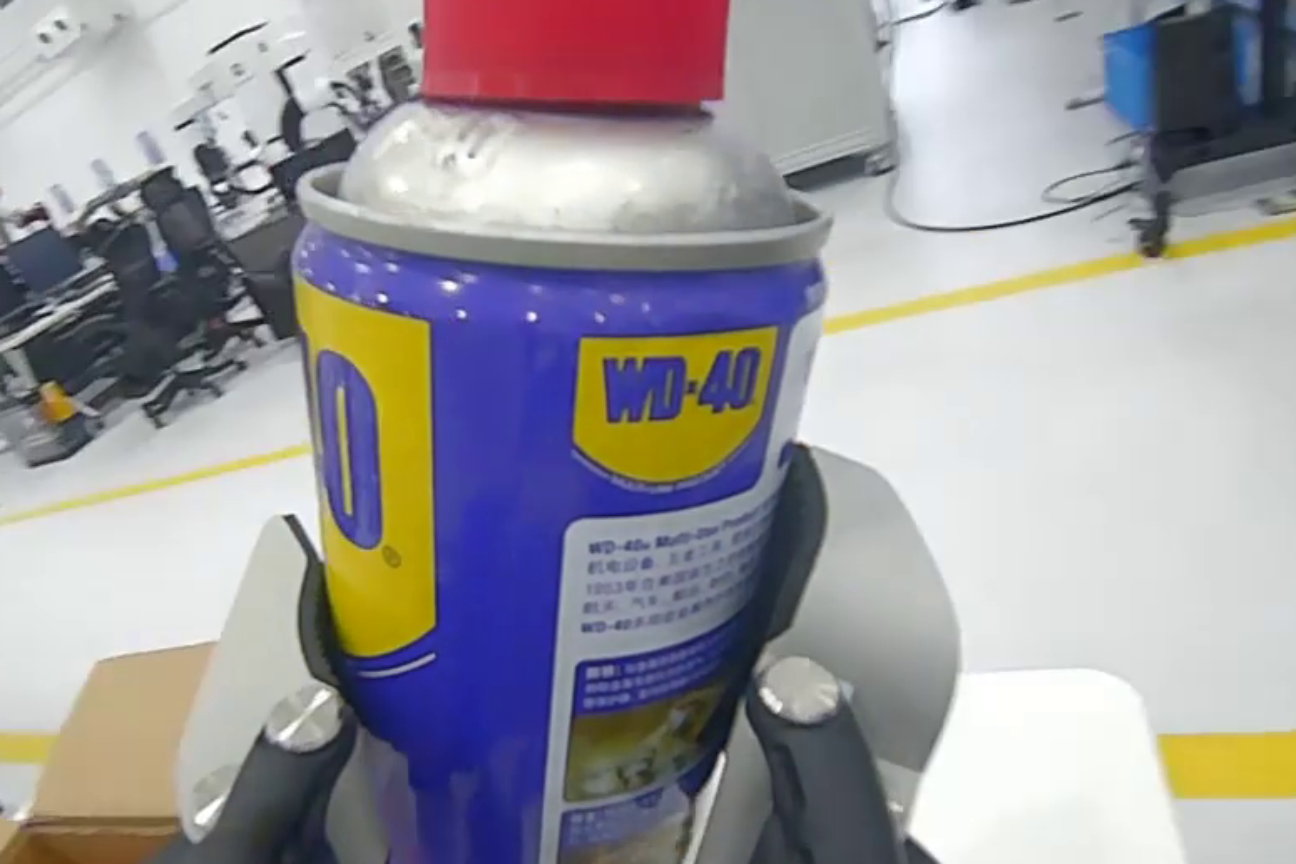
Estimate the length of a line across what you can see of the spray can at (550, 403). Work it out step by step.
Actual size ≈ 5.2 cm
Edge pixels: (308, 371), (792, 436)
Apparent size = √((792 - 308)² + (436 - 371)²) = 488 px
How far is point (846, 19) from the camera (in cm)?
277.9
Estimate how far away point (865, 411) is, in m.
1.93
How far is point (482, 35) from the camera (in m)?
0.07
